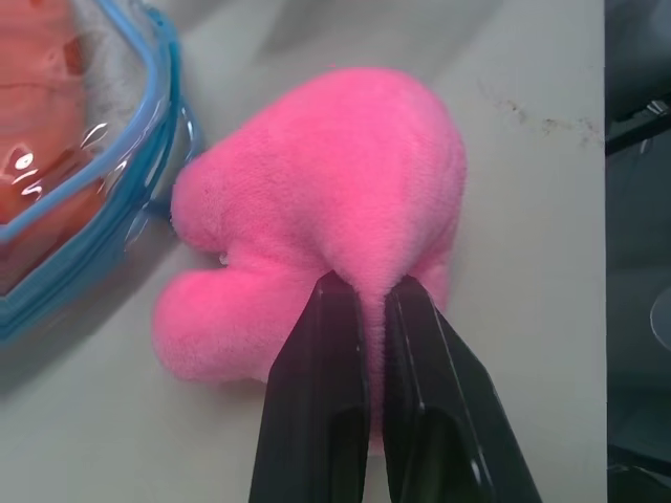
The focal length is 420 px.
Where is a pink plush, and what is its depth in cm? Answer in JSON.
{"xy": [341, 180], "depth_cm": 8.9}
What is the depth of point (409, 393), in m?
0.061
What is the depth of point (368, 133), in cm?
9.0
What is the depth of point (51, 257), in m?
0.121
